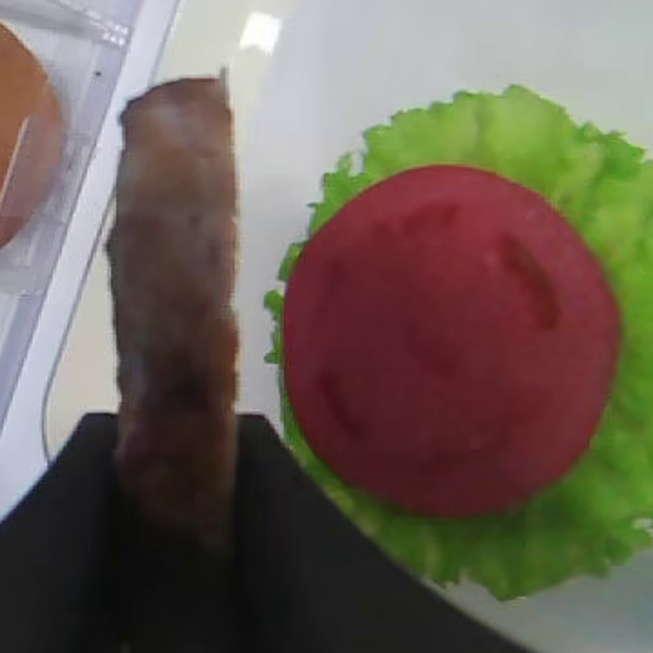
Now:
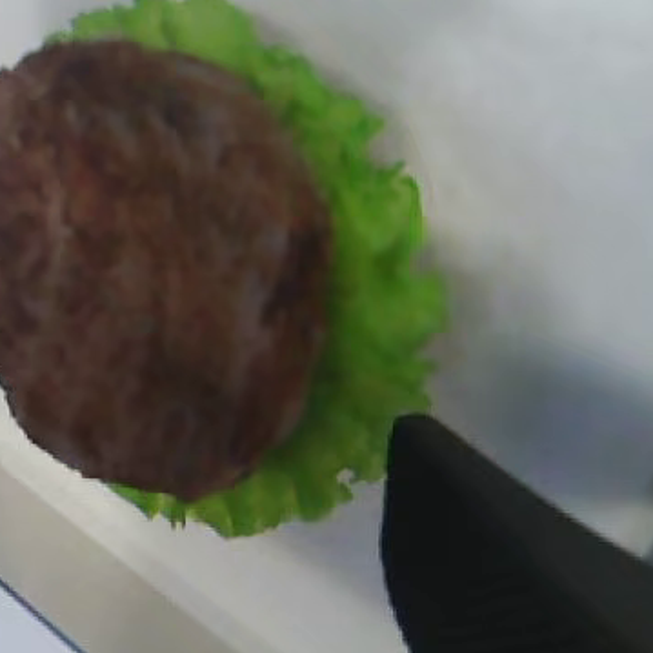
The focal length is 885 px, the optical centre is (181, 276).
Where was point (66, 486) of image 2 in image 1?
hidden
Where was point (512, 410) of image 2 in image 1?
out of view
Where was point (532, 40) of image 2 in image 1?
out of view
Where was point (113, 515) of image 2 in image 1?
hidden
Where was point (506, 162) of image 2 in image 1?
out of view
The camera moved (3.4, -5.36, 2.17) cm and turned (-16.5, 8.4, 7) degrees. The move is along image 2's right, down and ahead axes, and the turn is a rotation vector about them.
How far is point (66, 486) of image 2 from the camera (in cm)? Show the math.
Same point in image 1: hidden, so can't triangulate
Estimated depth ≈ 25.1 cm
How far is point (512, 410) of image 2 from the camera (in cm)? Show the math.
Same point in image 1: out of view, so can't triangulate
Estimated depth ≈ 17.1 cm
